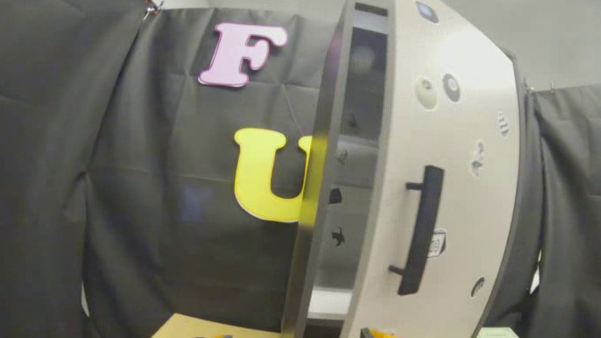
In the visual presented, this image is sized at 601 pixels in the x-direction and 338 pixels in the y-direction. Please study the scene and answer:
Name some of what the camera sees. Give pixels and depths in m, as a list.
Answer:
- cabinet (317,210): 0.413 m

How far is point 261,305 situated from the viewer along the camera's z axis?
0.828 m

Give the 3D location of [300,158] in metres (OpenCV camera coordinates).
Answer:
(0.002, -0.041, 0.897)

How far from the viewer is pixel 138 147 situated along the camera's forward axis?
0.828 meters

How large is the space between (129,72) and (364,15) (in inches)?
33.82

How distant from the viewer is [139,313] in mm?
765

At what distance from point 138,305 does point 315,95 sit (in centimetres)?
107.4

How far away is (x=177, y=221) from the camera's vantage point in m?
0.829

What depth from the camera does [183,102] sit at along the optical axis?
88.9cm

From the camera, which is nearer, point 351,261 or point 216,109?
point 351,261

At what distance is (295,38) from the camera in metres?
0.998

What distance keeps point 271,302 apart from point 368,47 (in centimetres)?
89.8

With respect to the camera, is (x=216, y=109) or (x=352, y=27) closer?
(x=352, y=27)

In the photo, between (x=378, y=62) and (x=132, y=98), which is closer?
(x=378, y=62)

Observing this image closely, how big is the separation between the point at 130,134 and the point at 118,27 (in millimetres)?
524

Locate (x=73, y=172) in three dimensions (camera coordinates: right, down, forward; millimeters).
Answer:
(-733, -15, 687)

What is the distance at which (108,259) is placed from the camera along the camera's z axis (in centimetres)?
75.8

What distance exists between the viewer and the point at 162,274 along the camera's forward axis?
80.7 centimetres
